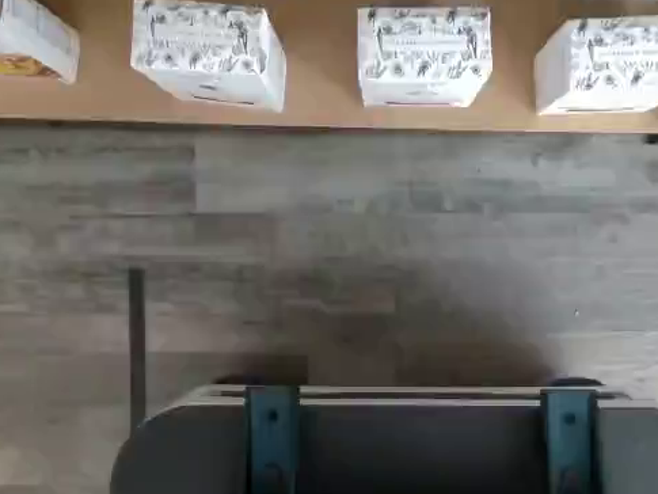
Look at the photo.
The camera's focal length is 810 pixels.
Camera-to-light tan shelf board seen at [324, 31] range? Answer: approximately 89.8 cm
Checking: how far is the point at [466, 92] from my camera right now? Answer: approximately 79.5 cm
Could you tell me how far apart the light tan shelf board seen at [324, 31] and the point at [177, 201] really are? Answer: approximately 28.0 cm
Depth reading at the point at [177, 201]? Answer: approximately 101.2 cm
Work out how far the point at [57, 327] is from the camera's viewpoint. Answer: approximately 102.9 cm
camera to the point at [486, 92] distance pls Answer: approximately 89.5 cm
